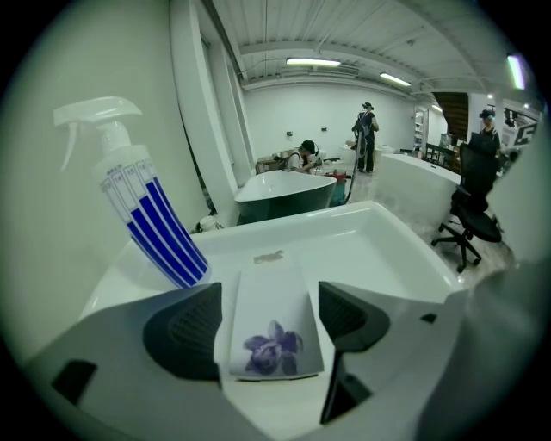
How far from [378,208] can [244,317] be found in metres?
0.25

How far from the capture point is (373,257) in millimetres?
139

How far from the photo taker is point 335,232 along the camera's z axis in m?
0.19

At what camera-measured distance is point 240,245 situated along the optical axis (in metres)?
0.20

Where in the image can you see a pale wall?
[42,258]

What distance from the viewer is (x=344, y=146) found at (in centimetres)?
318.1

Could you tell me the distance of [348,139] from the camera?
3279mm

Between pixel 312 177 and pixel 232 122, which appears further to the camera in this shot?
pixel 232 122

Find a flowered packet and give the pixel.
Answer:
(268, 344)

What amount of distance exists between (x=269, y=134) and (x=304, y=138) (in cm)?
100.2

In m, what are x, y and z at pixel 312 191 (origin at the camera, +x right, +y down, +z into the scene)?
(0.195, -0.140, 0.606)

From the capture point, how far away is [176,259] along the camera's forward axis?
0.12 meters

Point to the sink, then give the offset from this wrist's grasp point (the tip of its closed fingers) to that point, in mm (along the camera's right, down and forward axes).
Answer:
(367, 250), offset (119, -13, 41)

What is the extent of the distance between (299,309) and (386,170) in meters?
2.54

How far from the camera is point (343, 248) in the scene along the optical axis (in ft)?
0.54

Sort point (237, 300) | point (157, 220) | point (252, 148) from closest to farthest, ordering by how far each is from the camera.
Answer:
point (157, 220) → point (237, 300) → point (252, 148)

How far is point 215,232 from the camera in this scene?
22.1cm

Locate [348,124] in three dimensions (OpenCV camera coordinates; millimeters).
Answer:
(2254, -2872, 3035)

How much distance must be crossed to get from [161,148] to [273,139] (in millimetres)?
3373

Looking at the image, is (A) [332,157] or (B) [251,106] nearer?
(B) [251,106]
